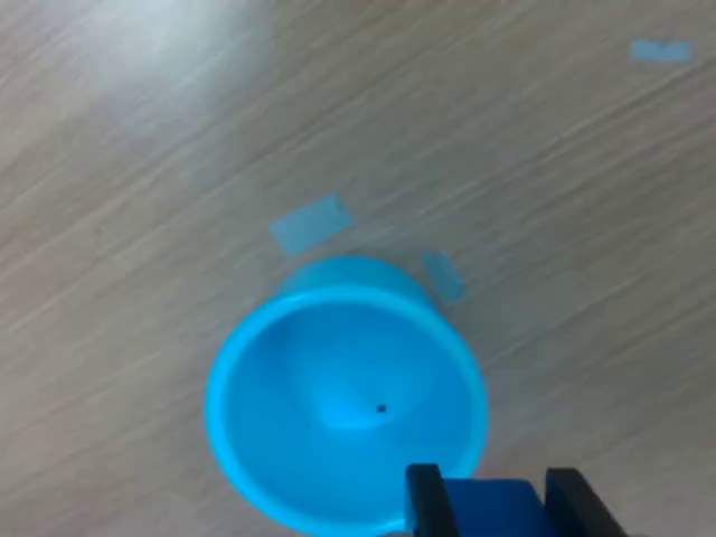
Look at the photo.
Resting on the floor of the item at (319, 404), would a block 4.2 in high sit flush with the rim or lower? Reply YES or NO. NO.
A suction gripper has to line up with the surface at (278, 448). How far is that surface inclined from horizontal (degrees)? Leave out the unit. 83
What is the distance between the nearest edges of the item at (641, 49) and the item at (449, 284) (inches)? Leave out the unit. 4.3
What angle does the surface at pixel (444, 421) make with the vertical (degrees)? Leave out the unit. 3
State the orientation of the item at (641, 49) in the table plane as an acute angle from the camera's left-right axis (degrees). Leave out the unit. 0
